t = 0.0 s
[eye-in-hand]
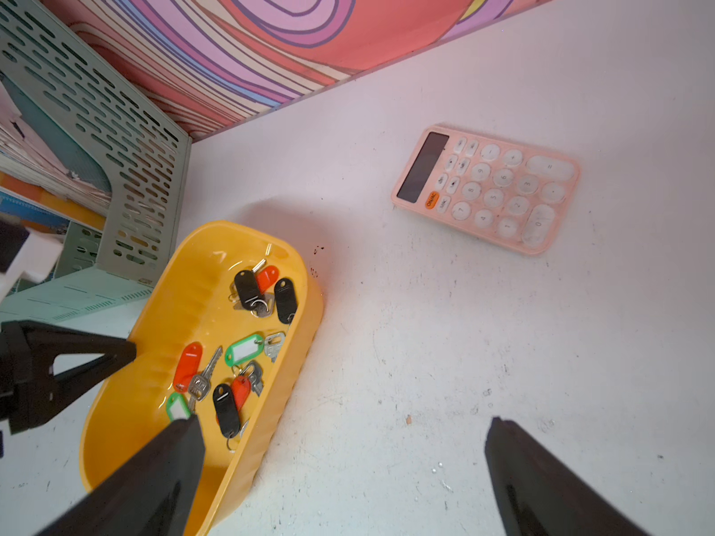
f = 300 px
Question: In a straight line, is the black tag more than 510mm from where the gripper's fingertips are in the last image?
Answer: nope

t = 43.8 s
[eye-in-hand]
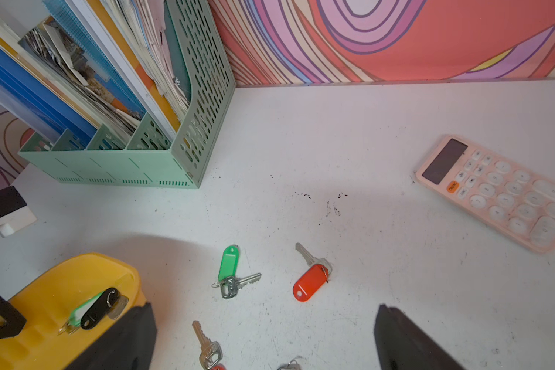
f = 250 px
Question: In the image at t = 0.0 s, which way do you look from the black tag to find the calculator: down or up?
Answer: up

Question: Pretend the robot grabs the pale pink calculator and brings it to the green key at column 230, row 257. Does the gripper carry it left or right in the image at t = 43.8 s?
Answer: left

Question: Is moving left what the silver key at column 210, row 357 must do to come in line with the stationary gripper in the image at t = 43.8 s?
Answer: nope

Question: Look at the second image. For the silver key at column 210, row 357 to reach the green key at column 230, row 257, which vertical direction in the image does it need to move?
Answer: up

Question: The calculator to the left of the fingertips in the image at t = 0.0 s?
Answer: nope

